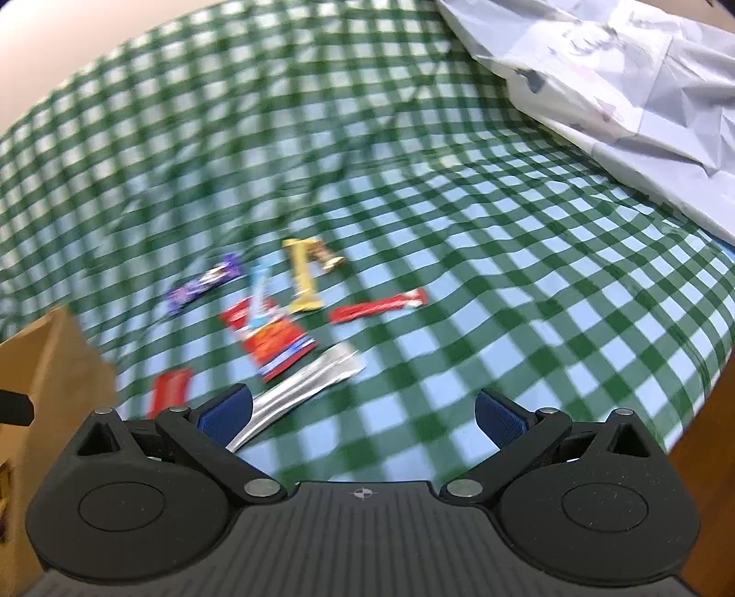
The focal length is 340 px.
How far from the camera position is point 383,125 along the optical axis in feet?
1.794

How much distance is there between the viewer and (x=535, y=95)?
511mm

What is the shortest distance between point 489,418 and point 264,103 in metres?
0.562

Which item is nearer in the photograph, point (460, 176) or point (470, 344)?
point (470, 344)

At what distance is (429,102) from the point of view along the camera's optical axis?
0.571 m

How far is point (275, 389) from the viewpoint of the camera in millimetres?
299

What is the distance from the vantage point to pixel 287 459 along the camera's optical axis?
9.96 inches

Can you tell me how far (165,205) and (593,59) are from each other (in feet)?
3.010

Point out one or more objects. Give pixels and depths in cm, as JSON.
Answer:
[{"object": "crumpled white plastic bag", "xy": [620, 92], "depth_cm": 47.2}, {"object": "silver wrapper", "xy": [303, 391], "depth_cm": 29.3}]

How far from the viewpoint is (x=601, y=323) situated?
284 mm

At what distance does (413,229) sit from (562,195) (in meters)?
0.257

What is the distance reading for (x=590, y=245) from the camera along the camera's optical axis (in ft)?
1.208

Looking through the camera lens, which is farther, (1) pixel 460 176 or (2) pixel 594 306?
(1) pixel 460 176

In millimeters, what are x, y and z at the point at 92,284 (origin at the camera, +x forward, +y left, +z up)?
(438, 454, 39)

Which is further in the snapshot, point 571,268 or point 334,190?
point 334,190

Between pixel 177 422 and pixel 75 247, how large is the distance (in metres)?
0.632

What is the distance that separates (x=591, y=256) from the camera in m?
0.352

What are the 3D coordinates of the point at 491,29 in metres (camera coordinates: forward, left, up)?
(0.486, -0.253, 0.558)
